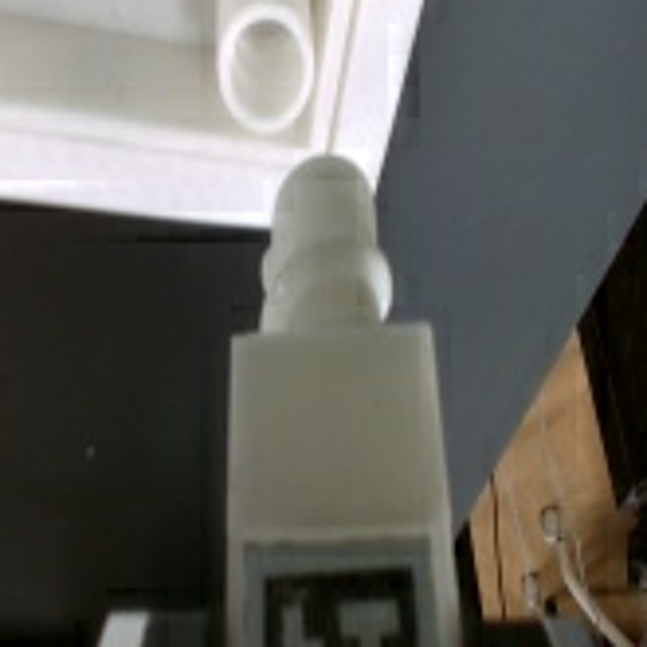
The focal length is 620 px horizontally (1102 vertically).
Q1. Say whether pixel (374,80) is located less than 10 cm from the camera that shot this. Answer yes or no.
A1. No

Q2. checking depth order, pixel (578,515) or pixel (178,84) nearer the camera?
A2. Pixel (178,84)

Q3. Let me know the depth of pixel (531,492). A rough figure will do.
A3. Approximately 196 cm

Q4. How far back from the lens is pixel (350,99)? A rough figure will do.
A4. Approximately 22 cm

